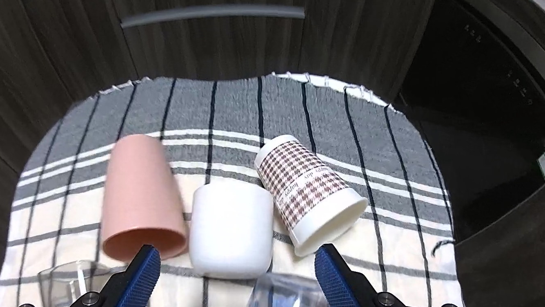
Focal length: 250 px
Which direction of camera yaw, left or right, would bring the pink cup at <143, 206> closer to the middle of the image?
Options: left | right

left

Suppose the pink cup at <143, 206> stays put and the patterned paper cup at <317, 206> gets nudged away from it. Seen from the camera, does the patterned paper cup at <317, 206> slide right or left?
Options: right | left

right

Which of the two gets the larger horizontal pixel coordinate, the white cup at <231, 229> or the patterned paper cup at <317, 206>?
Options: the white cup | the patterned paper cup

the patterned paper cup

